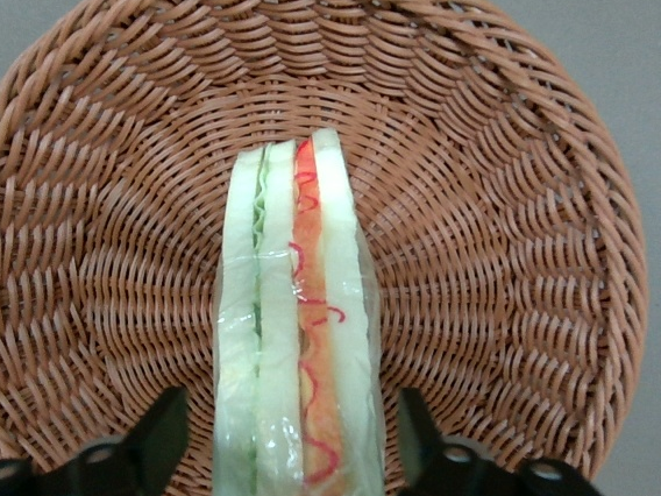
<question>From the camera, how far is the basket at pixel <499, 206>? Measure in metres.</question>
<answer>0.213 metres.</answer>
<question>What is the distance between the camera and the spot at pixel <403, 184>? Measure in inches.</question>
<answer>Its depth is about 8.5 inches.</answer>
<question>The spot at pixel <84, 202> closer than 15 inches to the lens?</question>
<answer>Yes</answer>
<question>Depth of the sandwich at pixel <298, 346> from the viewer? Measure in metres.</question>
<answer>Close to 0.137 metres.</answer>
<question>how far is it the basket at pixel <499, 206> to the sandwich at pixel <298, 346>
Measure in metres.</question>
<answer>About 0.128 metres.</answer>
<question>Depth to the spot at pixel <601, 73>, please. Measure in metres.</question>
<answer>0.220 metres from the camera.</answer>
